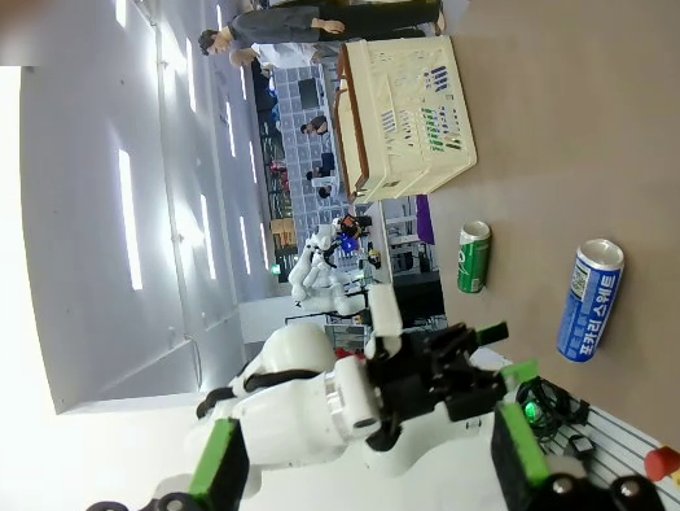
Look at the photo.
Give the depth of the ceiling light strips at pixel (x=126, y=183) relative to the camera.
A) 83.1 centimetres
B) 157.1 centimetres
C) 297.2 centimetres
C) 297.2 centimetres
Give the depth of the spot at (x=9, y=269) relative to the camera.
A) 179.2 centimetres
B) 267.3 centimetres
A) 179.2 centimetres
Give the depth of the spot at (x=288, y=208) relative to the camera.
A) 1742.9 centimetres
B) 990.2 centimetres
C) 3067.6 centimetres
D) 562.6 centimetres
D) 562.6 centimetres
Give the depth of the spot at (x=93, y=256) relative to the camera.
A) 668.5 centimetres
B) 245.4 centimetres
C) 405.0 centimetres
B) 245.4 centimetres
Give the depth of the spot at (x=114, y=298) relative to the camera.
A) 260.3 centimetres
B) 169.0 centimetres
A) 260.3 centimetres
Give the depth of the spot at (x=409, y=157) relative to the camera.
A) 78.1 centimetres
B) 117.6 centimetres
A) 78.1 centimetres
